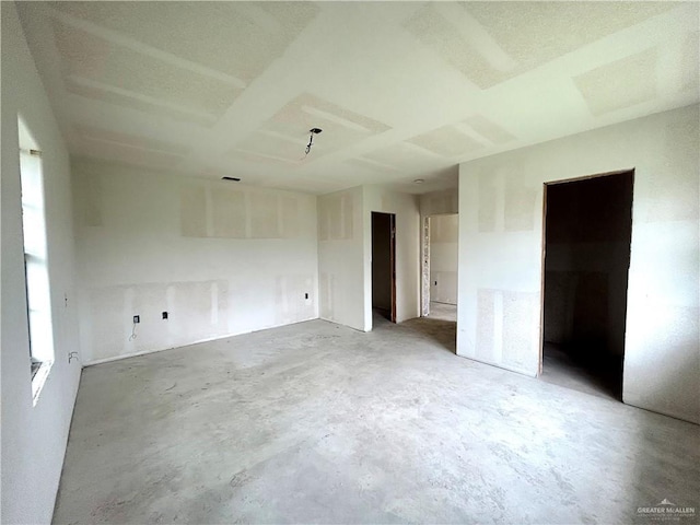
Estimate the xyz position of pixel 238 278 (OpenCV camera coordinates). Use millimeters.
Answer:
(-1894, 271, 4828)

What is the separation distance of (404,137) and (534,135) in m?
1.27

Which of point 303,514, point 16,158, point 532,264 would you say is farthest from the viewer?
point 532,264

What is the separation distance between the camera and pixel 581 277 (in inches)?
163

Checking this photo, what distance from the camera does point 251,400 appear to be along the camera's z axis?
270 centimetres

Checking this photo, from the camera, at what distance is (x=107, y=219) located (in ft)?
12.0

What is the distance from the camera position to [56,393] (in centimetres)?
187

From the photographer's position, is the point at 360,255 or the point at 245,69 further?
the point at 360,255

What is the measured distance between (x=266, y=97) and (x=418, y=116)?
3.94ft

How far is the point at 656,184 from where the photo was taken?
2.38 meters

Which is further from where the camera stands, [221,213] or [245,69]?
[221,213]

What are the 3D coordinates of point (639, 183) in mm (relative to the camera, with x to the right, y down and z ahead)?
(2515, -689, 2461)

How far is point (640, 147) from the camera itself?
2.45m

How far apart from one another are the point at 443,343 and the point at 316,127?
3.45 m

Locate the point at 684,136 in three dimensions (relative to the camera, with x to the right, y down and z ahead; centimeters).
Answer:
(267, -101, 226)

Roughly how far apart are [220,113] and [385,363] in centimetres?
314

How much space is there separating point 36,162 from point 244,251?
3.08m

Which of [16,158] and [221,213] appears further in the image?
[221,213]

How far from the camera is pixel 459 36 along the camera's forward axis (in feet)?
4.80

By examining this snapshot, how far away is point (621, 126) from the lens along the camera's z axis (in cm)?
251

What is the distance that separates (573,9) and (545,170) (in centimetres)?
197

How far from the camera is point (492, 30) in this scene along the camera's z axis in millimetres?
1421

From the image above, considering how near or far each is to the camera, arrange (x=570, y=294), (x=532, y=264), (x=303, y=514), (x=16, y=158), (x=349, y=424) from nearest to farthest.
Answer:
(x=16, y=158) → (x=303, y=514) → (x=349, y=424) → (x=532, y=264) → (x=570, y=294)
